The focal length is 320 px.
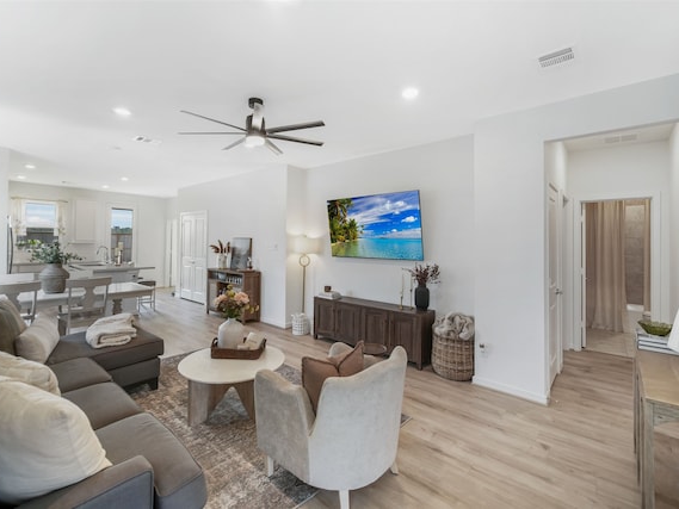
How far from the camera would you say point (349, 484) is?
1.69 metres

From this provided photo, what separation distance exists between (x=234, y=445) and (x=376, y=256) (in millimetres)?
2940

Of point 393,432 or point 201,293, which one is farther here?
point 201,293

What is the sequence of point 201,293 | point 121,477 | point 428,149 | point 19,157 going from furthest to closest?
1. point 201,293
2. point 19,157
3. point 428,149
4. point 121,477

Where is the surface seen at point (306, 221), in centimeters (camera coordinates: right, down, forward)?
(-60, -59, 560)

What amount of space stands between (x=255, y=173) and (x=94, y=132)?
2495 mm

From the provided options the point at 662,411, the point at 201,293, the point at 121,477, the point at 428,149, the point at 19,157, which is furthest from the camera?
the point at 201,293

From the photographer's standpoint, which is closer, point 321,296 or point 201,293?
point 321,296

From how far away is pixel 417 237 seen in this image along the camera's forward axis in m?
4.12

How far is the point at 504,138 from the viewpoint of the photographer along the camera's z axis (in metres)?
3.25

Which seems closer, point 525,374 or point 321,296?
point 525,374

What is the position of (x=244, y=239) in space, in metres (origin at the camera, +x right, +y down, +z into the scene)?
(-1.87, -0.30, 6.14)

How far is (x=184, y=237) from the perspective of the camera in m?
7.81

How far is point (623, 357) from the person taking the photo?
4356 millimetres

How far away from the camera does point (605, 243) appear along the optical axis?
5.90 meters

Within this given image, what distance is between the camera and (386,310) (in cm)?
403

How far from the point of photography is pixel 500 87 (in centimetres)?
272

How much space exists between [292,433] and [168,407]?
163 centimetres

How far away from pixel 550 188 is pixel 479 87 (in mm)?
1369

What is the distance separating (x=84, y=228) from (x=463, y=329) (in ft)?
30.4

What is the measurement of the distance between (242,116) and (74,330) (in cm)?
383

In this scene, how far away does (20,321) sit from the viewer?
2512 millimetres

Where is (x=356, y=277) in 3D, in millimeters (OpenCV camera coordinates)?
(244, 347, 4907)
